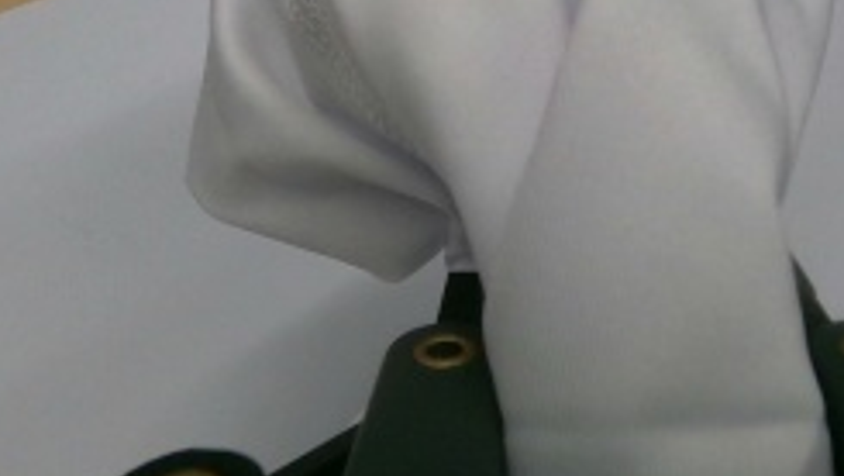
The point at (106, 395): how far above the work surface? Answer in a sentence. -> Its height is 0.0 centimeters.
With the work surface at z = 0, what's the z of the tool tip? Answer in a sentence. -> The drop is 9.8 centimeters.
